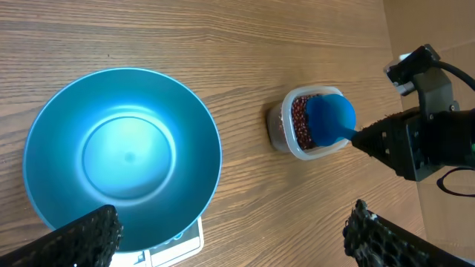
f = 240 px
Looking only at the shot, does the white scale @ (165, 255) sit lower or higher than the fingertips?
The white scale @ (165, 255) is lower in the shot.
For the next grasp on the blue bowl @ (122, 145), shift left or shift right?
Hmm, left.
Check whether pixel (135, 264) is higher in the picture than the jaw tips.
No.
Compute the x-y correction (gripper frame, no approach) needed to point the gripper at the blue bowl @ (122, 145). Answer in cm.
It's 13.4 cm to the left and 6.3 cm down in the gripper's frame.
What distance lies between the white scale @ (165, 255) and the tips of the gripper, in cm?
Around 26.2 cm to the white scale @ (165, 255).
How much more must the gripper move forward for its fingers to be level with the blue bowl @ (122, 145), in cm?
About 17.4 cm along the axis.
